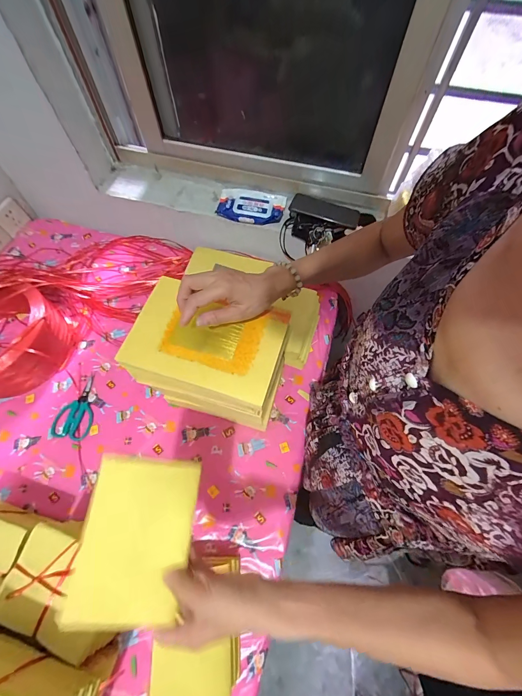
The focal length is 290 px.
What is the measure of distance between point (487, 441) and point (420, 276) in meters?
0.14

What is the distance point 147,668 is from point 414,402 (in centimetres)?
63.5

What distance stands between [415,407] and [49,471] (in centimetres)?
72.2

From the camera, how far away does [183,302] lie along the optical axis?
1.321ft

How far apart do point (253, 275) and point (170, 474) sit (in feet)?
0.91

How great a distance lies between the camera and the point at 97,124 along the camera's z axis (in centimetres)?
82.0

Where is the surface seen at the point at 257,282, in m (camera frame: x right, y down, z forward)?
(-0.005, -0.090, 0.403)

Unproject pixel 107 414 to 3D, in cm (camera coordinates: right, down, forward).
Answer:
(-35.1, 15.3, 67.1)

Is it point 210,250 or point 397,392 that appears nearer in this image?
point 397,392

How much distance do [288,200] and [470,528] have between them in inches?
28.81

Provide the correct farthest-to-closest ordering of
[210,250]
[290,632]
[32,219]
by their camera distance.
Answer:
[32,219]
[210,250]
[290,632]

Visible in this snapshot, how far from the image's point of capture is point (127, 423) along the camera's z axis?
2.178 feet

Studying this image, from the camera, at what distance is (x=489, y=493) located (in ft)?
0.61

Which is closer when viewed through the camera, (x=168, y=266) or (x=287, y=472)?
(x=287, y=472)

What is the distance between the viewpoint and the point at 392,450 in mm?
255

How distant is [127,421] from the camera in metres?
0.67

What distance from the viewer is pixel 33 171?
3.348 ft

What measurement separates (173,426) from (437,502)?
54.8cm

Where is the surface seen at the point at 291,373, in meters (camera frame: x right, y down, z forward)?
(0.073, 0.062, 0.708)

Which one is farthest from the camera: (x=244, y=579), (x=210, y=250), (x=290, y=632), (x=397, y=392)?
(x=210, y=250)

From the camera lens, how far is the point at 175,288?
49.9 centimetres

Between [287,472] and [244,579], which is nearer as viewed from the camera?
[244,579]

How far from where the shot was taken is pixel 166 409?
677 millimetres
